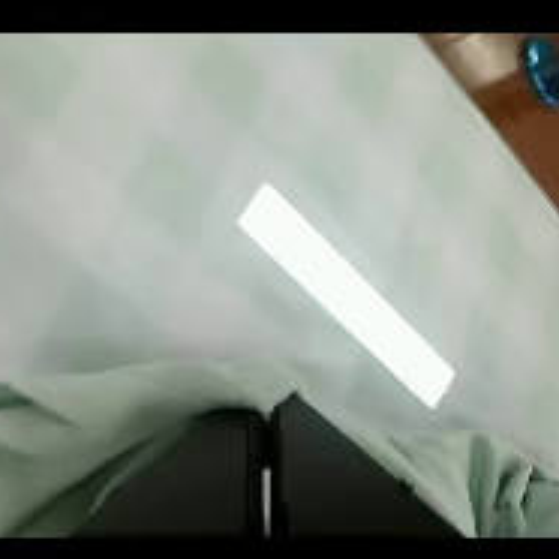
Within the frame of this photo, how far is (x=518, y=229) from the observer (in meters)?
0.532

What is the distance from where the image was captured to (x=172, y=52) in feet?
1.157

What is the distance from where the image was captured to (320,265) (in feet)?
1.277

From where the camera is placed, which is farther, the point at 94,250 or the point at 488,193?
the point at 488,193

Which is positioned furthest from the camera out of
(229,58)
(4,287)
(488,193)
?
(488,193)

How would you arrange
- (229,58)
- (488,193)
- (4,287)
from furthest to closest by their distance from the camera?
(488,193)
(229,58)
(4,287)

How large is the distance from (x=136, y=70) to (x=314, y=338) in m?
0.157

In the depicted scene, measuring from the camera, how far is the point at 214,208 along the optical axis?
1.149 ft

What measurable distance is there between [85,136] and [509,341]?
319 mm

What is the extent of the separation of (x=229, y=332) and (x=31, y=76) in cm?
14.0

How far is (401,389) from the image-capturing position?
0.410m

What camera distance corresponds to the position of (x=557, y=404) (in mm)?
517

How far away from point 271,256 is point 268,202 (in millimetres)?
29

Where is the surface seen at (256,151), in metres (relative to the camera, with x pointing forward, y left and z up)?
(0.377, 0.012, 0.066)

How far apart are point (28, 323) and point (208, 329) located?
0.277ft

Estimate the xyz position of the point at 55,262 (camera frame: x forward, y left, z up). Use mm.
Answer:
(290, 90, 7)

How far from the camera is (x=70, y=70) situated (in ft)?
1.029

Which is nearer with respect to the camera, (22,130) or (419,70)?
(22,130)

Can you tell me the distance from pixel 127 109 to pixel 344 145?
0.142 meters

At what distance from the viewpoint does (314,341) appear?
374 mm

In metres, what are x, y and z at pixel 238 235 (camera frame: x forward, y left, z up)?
(0.356, 0.020, 0.021)

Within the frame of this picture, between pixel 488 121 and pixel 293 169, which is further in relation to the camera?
pixel 488 121

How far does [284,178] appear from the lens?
1.265ft
